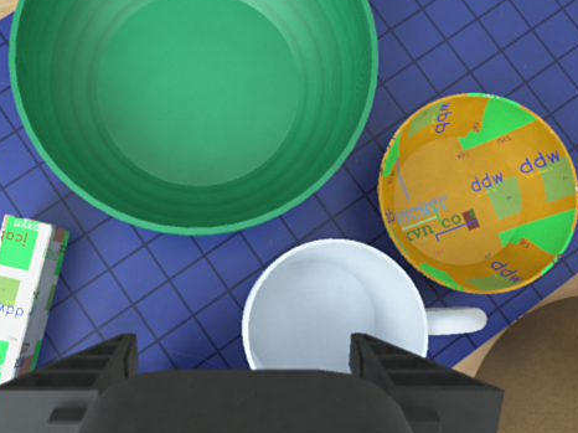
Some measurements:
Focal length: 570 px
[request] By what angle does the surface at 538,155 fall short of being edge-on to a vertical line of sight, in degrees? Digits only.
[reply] 30
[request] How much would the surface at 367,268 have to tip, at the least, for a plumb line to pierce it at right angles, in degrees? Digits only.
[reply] 86
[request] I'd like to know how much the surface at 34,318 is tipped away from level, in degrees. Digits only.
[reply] 89
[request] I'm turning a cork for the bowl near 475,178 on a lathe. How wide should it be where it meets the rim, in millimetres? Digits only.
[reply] 95
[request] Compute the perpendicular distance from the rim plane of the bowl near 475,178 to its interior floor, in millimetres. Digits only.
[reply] 25
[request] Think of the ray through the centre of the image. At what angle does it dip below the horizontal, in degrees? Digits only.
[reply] 79
